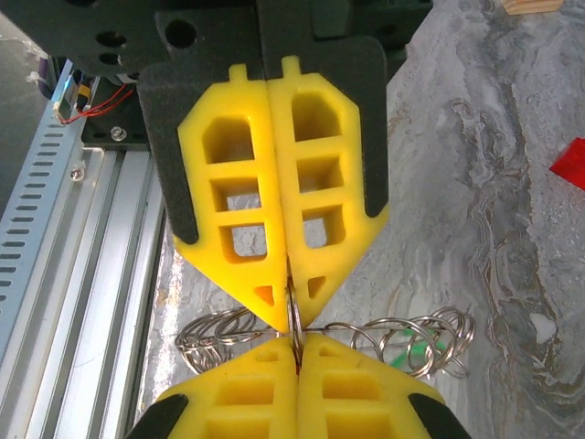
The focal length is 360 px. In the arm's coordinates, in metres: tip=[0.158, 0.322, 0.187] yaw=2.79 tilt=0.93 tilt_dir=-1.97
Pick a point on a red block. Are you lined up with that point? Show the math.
Red block: at (569, 165)
Spot straight below the gripper: (284, 388)
Error right in the image: about 0.250 m
Error up in the image: about 0.172 m
Image right, in the arm's axes = (cos(yaw), sin(yaw)) = (cos(2.79), sin(2.79)) = (-0.939, 0.344)
Image up, in the arm's axes = (-sin(yaw), cos(yaw)) = (-0.344, -0.939)
Move = error right * image right + error up * image up = 0.250 * (-0.939, 0.344) + 0.172 * (-0.344, -0.939) = (-0.294, -0.076) m
New position = tip + move = (0.158, 0.322) + (-0.294, -0.076) = (-0.136, 0.246) m
Distance to move = sqrt((-0.294)^2 + (-0.076)^2) = 0.304 m
Lined up (within 0.02 m)? 0.304 >= 0.02, so no
